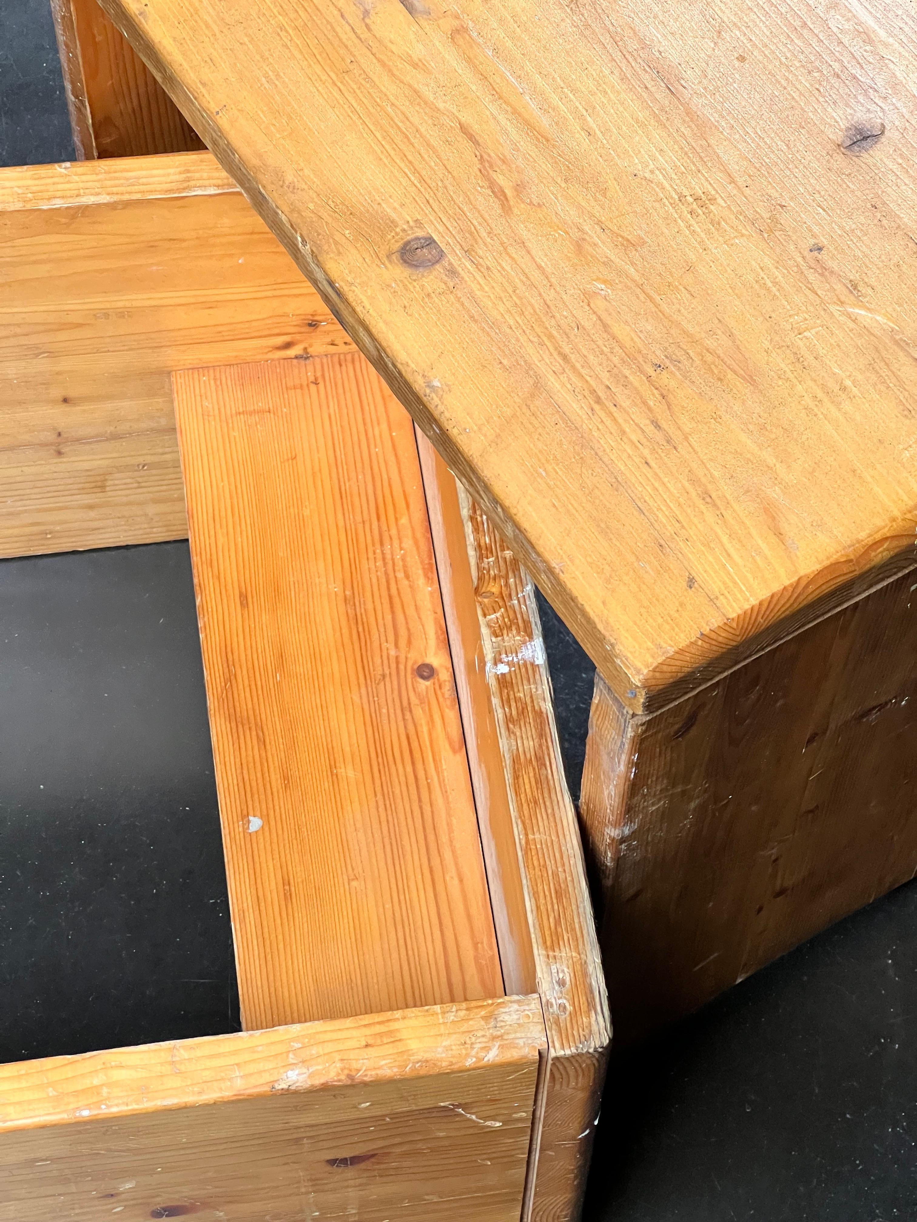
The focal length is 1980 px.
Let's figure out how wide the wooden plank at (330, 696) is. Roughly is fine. 12 cm
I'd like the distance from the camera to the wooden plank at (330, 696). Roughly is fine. 97 cm
